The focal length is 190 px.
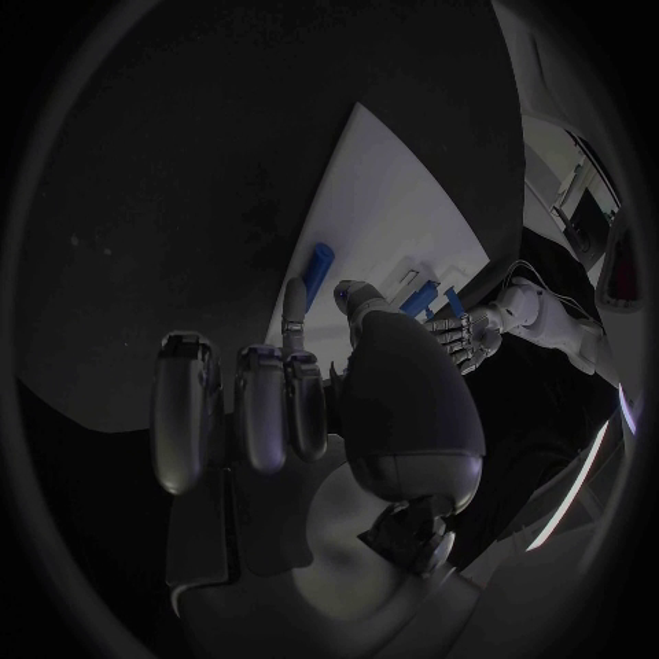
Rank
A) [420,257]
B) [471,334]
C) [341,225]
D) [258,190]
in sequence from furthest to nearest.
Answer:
[471,334] > [420,257] > [341,225] > [258,190]

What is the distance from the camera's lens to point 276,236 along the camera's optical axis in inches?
3.95

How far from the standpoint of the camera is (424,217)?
11.9 cm

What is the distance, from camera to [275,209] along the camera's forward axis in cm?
8.7

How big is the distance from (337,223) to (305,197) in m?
0.02

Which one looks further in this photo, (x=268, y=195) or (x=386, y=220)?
(x=386, y=220)

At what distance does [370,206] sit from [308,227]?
38mm

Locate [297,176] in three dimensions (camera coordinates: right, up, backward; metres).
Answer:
(-0.013, 0.058, -0.076)

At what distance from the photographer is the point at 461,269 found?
0.702 ft

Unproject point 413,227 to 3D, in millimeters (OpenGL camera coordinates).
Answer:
(68, 62, -123)

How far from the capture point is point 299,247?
4.25 inches

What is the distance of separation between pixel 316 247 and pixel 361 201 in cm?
3.5

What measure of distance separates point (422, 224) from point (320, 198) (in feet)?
0.28

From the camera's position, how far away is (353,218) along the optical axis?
0.10 meters

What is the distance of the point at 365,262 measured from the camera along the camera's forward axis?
0.14 m

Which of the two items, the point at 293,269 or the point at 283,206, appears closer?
the point at 283,206

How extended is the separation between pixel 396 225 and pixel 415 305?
101 mm

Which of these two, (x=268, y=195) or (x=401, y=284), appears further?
(x=401, y=284)

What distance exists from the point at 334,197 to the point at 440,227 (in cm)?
10.5

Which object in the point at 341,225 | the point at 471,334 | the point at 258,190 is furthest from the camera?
the point at 471,334

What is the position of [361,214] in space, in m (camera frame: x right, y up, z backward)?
(0.022, 0.055, -0.102)

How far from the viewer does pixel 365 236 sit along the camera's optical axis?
0.385 feet

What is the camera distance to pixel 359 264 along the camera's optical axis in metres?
0.14
